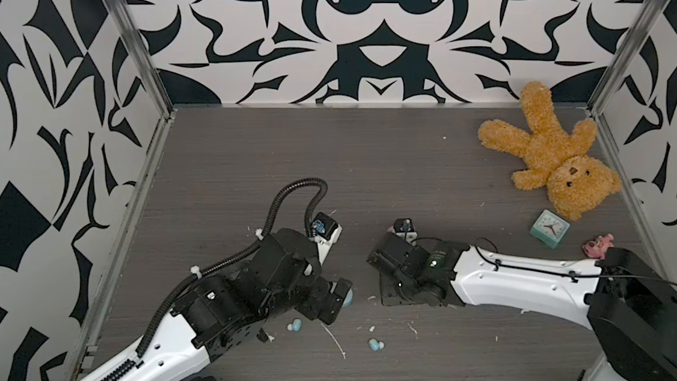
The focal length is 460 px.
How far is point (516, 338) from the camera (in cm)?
85.8
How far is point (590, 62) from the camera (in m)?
1.19
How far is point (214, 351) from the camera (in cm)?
51.7
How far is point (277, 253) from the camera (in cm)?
54.5
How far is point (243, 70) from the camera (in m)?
1.20
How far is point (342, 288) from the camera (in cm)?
67.5
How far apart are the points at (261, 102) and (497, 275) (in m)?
0.89
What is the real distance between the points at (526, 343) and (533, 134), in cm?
48.2
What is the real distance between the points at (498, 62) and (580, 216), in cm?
43.6
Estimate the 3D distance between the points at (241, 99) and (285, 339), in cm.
68.1
